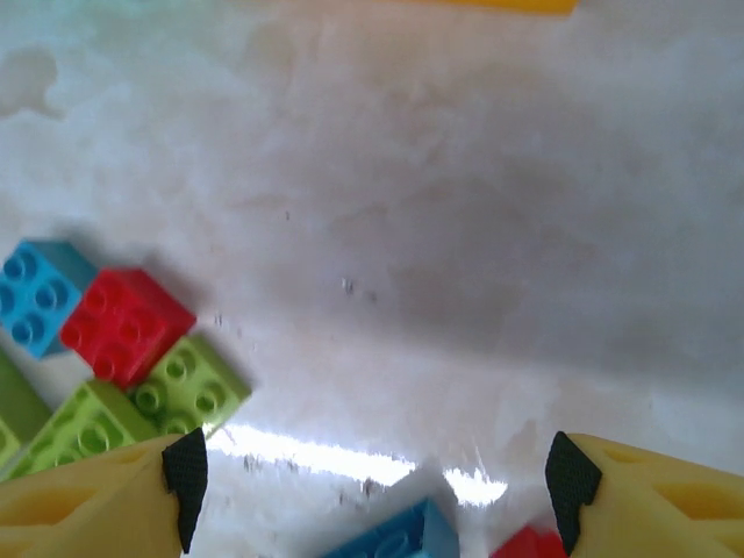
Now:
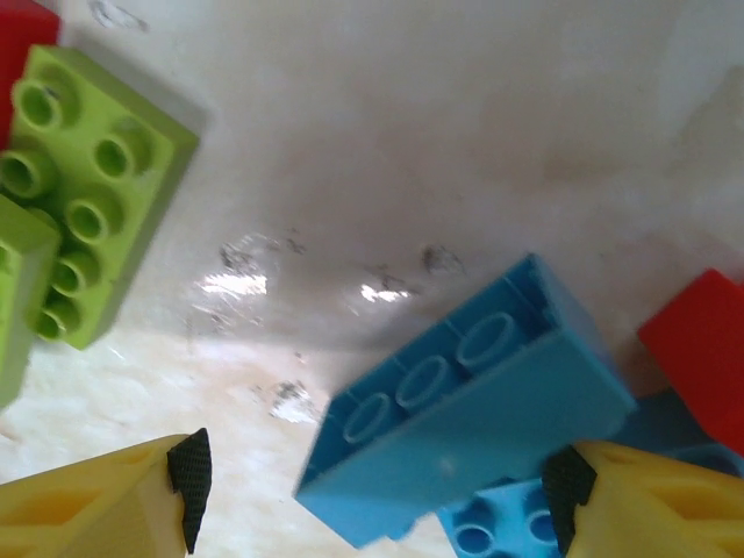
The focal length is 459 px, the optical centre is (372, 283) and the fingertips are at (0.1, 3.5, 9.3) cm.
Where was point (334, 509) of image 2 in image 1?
out of view
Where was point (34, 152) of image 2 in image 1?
[160, 389]
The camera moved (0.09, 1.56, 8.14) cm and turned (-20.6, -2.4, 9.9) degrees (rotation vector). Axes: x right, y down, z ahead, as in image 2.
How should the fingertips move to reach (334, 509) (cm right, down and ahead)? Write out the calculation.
Same point in image 1: out of view, so can't triangulate
Depth by eye ≈ 9.7 cm
Right of the camera = (x - centre x) · depth / focal length = (334 - 372) · 9.7 / 459 = -0.8 cm
Down from the camera = (y - centre y) · depth / focal length = (509 - 283) · 9.7 / 459 = 4.8 cm
From the fingertips = (right, down, depth) - fingertips = (-0.8, 4.8, 9.7) - (0.1, 3.5, 9.3) = (-0.9, 1.3, 0.4) cm
Between the fingers? maybe
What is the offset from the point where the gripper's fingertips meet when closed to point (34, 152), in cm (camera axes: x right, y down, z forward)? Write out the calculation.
Same point in image 1: (160, 389)
Lens distortion: small
Without the rotation = (160, 389) rotated by (20.6, 2.4, -9.9) degrees = (195, 254)
Disparity in x = 195 - 34 = 161 px
Pixels from centre = 195 - 372 = -177 px
Depth = (focal length · move right - pixels from centre · move ahead) / disparity = (459 · 0.09 - (-177) · 8.14) / 161 = (41.31 - (-1440.78)) / 161 = 1482.09 / 161 = 9.2 cm
Right of the camera ≈ -6.9 cm
Down from the camera ≈ -2.7 cm
From the fingertips = (right, down, depth) - fingertips = (-6.9, -2.7, 9.2) - (0.1, 3.5, 9.3) = (-7.0, -6.2, -0.1) cm
Between the fingers? no
